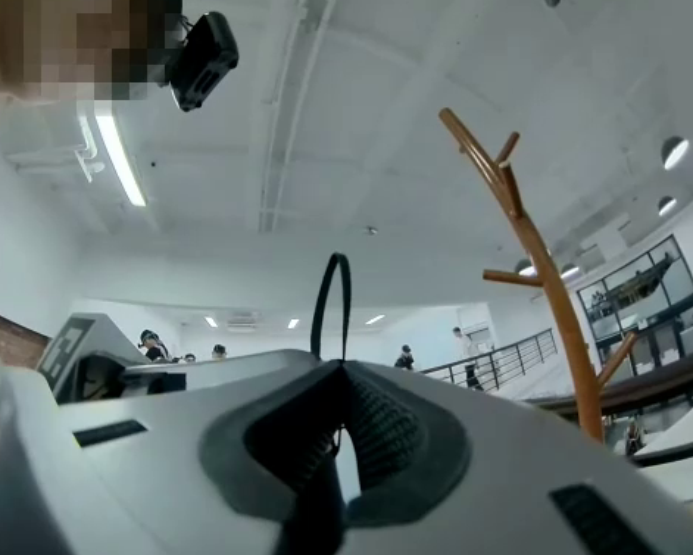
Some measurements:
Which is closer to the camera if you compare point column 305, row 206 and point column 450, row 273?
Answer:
point column 305, row 206
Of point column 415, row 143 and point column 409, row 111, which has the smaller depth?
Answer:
point column 409, row 111
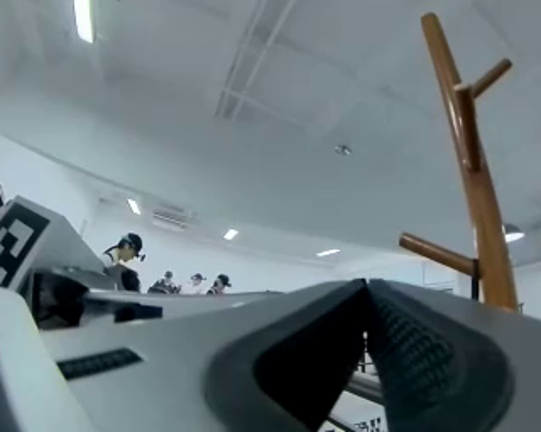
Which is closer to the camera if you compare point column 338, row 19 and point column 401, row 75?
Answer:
point column 338, row 19
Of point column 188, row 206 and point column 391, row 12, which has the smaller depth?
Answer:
point column 391, row 12
